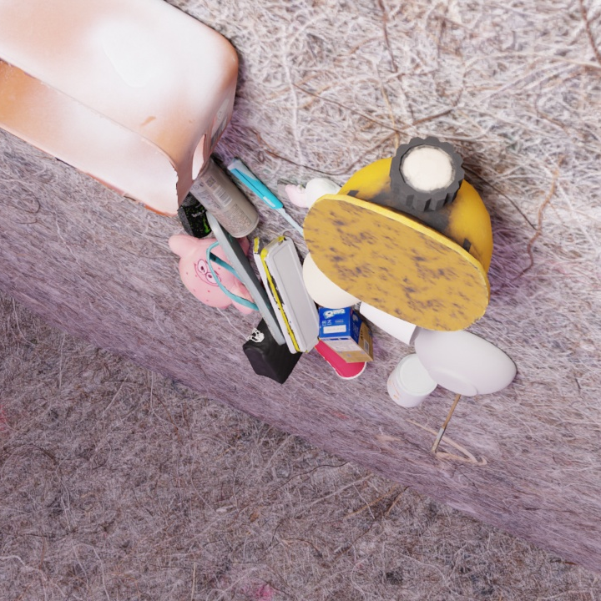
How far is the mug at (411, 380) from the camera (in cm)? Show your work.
Opposite edges: (396, 366), (421, 403)
True size across the line of sight ≈ 8.4 cm
Apparent size = sqrt((421 - 396)^2 + (403 - 366)^2) = 45 px
Focal length ≈ 770 px
Depth = focal length * true size / apparent size = 770 * 8.4 / 45 = 143.7 cm
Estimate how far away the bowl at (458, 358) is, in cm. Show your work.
Opposite edges: (413, 338), (508, 385)
True size across the line of sight ≈ 17.3 cm
Apparent size = sqrt((508 - 413)^2 + (385 - 338)^2) = 106 px
Depth = focal length * true size / apparent size = 770 * 17.3 / 106 = 125.7 cm
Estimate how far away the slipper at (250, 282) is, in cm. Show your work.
Opposite edges: (208, 211), (284, 343)
True size across the line of sight ≈ 24.3 cm
Apparent size = sqrt((284 - 208)^2 + (343 - 211)^2) = 152 px
Depth = focal length * true size / apparent size = 770 * 24.3 / 152 = 123.1 cm
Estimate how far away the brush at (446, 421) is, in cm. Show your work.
Opposite edges: (458, 393), (432, 453)
True size across the line of sight ≈ 12.1 cm
Apparent size = sqrt((458 - 432)^2 + (453 - 393)^2) = 65 px
Depth = focal length * true size / apparent size = 770 * 12.1 / 65 = 143.3 cm
